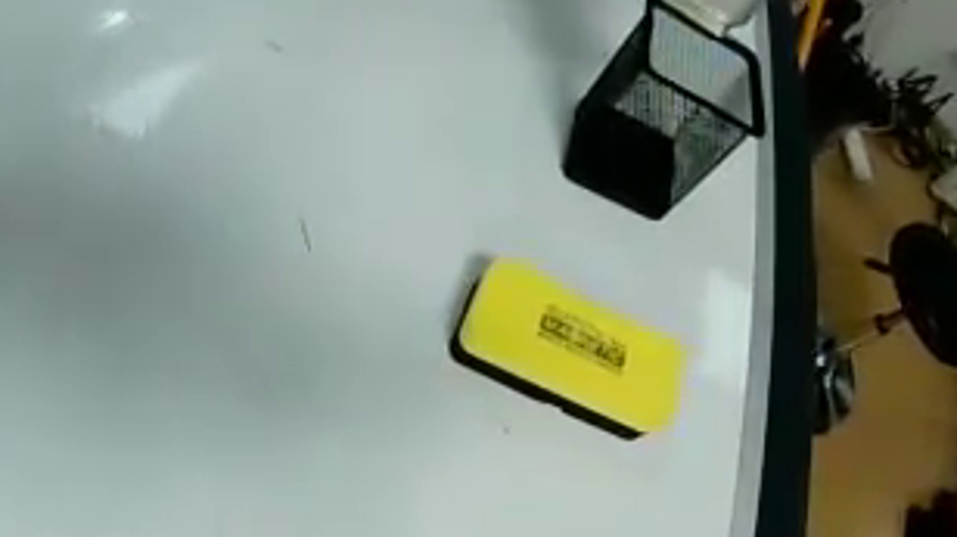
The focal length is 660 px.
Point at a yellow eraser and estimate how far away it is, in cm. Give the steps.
Position in the image: (545, 339)
Endpoints: (469, 299), (674, 402)
Size in pixels = √((674 − 469)² + (402 − 299)²) = 229 px
Real size ≈ 11.3 cm
Depth = focal length × real size ÷ size in pixels = 660 × 11.3 ÷ 229 = 32.6 cm
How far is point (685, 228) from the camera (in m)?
0.409
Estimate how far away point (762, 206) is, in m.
0.454
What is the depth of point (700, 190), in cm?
43.2
